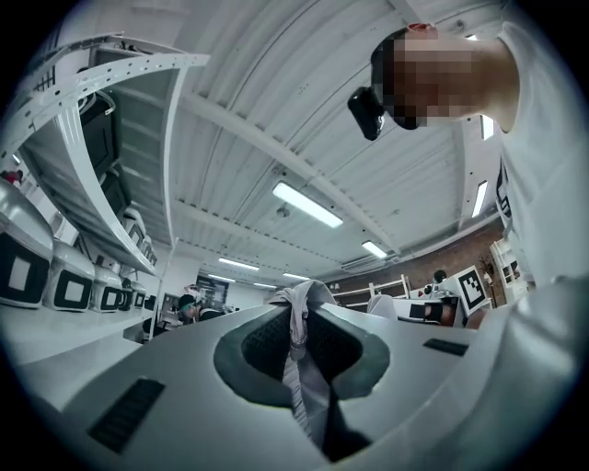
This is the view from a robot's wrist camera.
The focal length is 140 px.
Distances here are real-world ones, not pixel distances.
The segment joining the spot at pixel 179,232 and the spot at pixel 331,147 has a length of 4.1 m.
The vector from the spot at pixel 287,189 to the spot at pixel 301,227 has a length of 1.4 m.
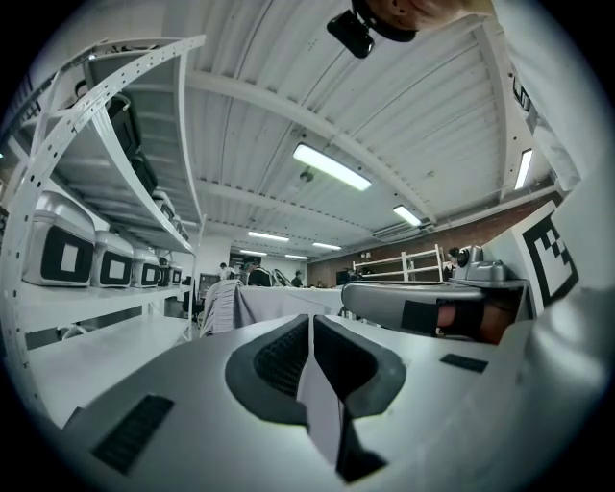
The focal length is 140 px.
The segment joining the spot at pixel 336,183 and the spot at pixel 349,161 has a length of 0.5 m.
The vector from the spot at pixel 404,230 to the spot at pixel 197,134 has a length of 5.2 m.
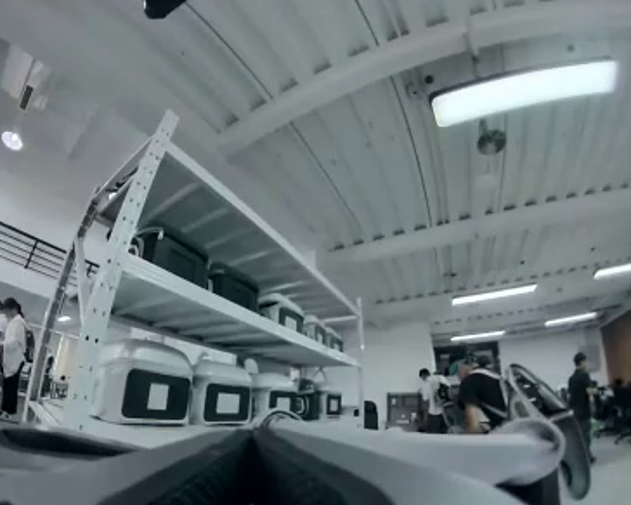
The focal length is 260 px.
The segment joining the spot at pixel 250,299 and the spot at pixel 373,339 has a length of 5.1 m.
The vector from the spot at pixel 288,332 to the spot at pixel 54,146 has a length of 5.8 m.
